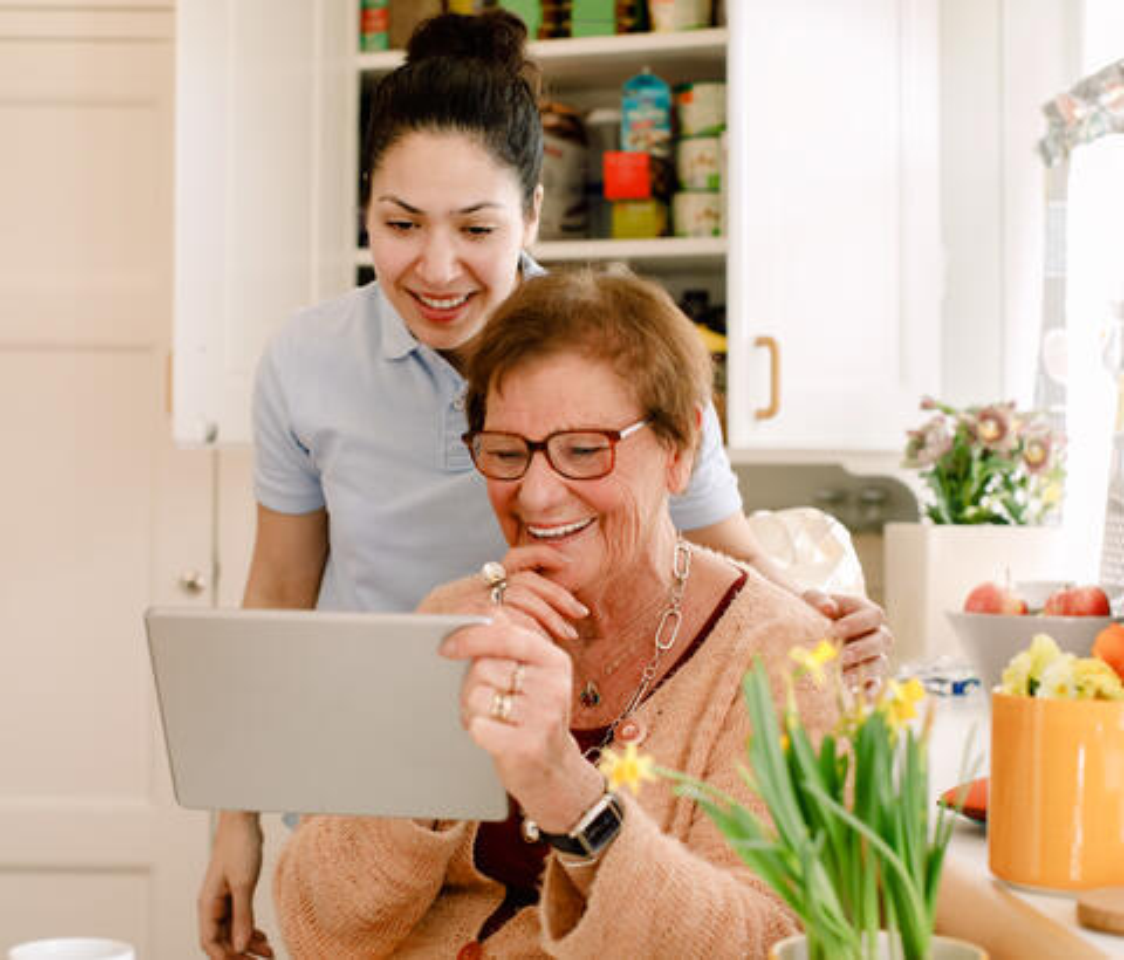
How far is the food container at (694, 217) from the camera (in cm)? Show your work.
Edges: (671, 214), (724, 214)
True size ≈ 9.2 cm
Apparent size = 724 − 671 = 53 px
Focal length ≈ 1400 px
Distance from the camera = focal length × true size / apparent size = 1400 × 9.2 / 53 = 243.0 cm
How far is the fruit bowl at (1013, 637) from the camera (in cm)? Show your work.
Edges: (947, 615), (1112, 621)
True size ≈ 18.5 cm
Apparent size = √((1112 − 947)² + (621 − 615)²) = 165 px
Distance from the camera = focal length × true size / apparent size = 1400 × 18.5 / 165 = 157.0 cm
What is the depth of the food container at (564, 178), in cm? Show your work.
Edges: (561, 103), (559, 240)
True size ≈ 24.5 cm
Apparent size = √((561 − 559)² + (240 − 103)²) = 137 px
Distance from the camera = focal length × true size / apparent size = 1400 × 24.5 / 137 = 250.4 cm
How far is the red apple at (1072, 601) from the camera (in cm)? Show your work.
Edges: (1045, 601), (1109, 601)
True size ≈ 7.2 cm
Apparent size = 1109 − 1045 = 64 px
Distance from the camera = focal length × true size / apparent size = 1400 × 7.2 / 64 = 157.5 cm
